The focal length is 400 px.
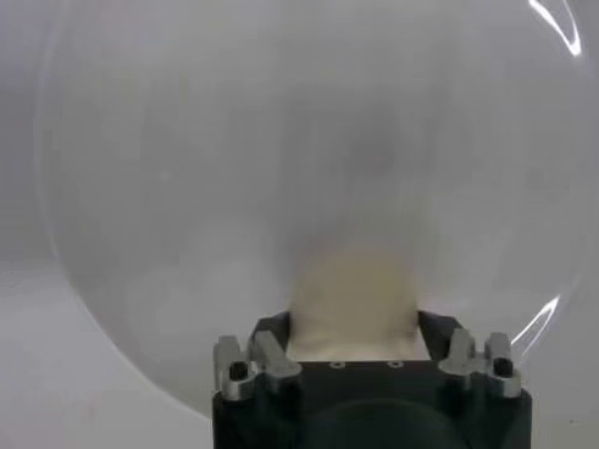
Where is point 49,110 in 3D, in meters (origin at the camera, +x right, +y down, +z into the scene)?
(-0.112, -0.051, 0.192)

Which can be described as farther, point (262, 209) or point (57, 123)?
point (262, 209)

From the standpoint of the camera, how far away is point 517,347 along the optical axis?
242 mm

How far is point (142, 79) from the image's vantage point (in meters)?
0.207

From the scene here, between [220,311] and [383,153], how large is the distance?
0.421 ft

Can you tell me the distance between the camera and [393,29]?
0.735 ft

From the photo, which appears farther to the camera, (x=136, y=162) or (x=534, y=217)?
(x=534, y=217)

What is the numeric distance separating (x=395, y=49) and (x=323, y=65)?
4.3 cm

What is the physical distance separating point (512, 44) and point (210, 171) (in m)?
0.188

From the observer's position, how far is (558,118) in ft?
0.749

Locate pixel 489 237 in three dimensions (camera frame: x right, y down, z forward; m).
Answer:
(0.118, 0.008, 0.239)

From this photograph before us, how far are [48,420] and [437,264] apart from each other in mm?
234

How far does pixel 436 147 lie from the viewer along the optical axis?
0.235 meters

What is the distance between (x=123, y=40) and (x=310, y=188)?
0.379ft

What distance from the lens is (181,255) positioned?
0.218 metres

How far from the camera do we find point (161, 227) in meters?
0.216

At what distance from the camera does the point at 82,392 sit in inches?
9.00

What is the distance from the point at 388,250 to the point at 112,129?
15.9 centimetres

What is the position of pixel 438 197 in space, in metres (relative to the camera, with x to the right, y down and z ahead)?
(0.085, -0.017, 0.237)

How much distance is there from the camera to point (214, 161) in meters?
0.221

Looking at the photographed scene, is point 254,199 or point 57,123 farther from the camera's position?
point 254,199
